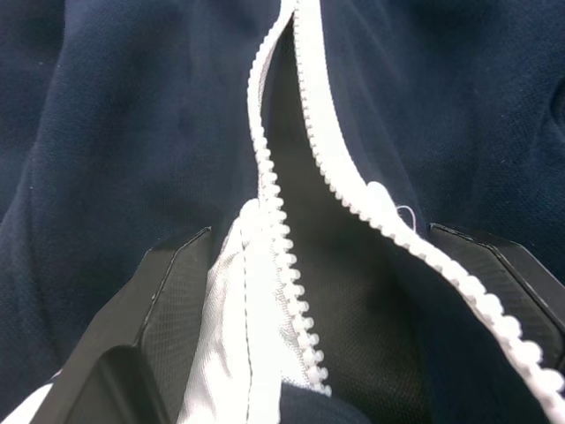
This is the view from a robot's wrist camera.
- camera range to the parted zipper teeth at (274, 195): 4 in
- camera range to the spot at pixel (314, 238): 4 in
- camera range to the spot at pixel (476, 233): 3 in
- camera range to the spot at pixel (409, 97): 5 in
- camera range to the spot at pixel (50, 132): 4 in
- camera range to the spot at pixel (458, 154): 4 in
